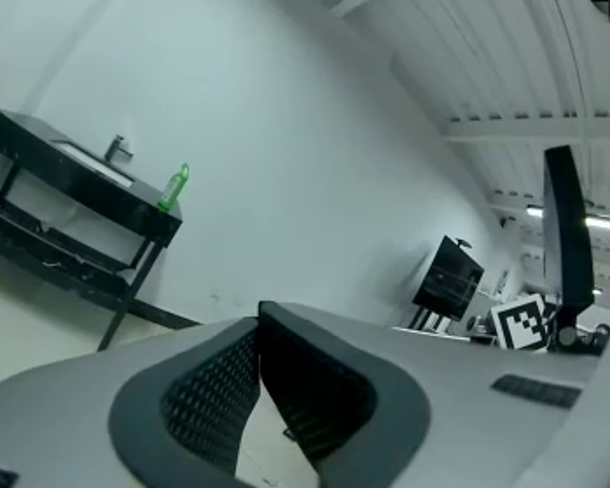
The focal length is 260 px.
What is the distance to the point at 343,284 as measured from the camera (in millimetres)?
2356

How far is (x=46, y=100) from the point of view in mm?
868

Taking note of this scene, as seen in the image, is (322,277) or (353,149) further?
(322,277)

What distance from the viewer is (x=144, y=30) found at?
0.999 m

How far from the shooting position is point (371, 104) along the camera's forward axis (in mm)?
1955

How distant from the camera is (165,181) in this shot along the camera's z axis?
138.1 centimetres

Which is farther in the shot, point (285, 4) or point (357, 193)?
point (357, 193)

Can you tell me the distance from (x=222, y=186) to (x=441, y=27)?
1.972 m

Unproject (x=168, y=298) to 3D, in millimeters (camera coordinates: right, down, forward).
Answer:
(-876, 391, 1626)

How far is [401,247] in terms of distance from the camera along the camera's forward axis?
8.611ft

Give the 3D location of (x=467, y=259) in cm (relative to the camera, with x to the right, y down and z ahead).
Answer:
(169.0, 22.0, 268.2)

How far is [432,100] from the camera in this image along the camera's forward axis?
232.8 cm

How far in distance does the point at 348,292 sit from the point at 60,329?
2109 millimetres

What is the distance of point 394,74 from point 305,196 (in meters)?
1.385

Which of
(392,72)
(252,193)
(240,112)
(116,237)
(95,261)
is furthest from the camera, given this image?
(392,72)

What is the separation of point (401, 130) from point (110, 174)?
7.475ft

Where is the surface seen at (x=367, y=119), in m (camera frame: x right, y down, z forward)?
(0.538, -0.974, 1.978)

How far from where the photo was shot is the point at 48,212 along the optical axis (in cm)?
103.9

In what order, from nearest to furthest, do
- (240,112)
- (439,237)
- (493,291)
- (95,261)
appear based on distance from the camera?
(95,261) < (240,112) < (439,237) < (493,291)

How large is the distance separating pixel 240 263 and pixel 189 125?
976 millimetres

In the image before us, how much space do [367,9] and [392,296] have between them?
2648 millimetres

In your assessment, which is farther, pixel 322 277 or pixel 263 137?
pixel 322 277

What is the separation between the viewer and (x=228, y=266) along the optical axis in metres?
1.762
